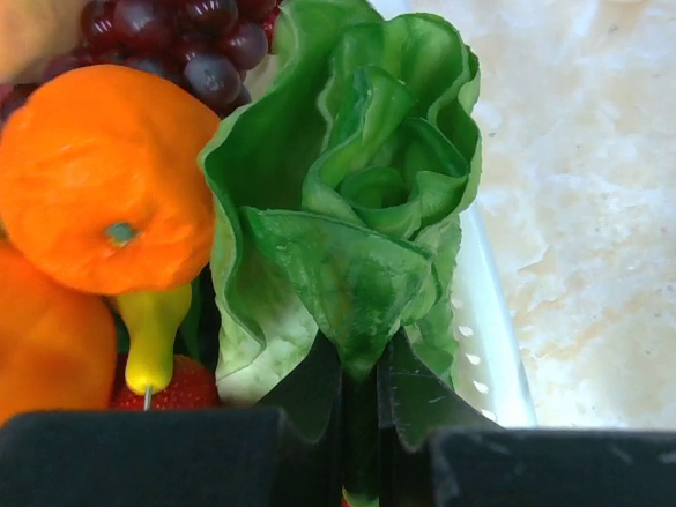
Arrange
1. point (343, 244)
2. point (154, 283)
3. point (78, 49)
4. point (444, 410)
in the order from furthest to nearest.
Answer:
point (78, 49) > point (154, 283) > point (343, 244) > point (444, 410)

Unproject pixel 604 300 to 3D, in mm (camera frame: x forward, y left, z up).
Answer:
(322, -178, -32)

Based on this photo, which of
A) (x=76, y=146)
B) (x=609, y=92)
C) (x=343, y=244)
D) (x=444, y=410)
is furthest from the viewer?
(x=609, y=92)

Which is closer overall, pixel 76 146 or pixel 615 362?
pixel 76 146

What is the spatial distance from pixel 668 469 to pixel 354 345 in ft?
0.258

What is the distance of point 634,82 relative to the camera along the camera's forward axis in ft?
1.022

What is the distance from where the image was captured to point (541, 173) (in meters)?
0.324

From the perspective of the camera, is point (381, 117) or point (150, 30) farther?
point (150, 30)

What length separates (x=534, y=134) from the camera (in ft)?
1.061

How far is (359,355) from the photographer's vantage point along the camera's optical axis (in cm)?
10.7

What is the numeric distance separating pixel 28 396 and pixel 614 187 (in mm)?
330

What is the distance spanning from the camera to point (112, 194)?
0.141 metres

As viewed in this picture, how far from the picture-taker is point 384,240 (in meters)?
0.105

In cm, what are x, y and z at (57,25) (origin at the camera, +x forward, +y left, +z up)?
(18.6, 10.1, 8.2)

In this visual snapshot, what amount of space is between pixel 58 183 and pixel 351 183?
8.2 cm

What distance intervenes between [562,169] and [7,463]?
0.341 metres

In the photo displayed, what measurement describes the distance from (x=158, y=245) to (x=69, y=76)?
0.181 ft

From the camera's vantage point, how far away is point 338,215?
0.354 ft

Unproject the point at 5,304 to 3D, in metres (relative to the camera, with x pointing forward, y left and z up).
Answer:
(0.154, 0.099, -0.015)

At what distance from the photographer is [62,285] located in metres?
0.162

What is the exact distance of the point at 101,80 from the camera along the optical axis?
0.482ft

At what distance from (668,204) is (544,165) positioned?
8.4 centimetres

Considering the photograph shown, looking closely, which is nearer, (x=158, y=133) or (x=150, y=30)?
(x=158, y=133)
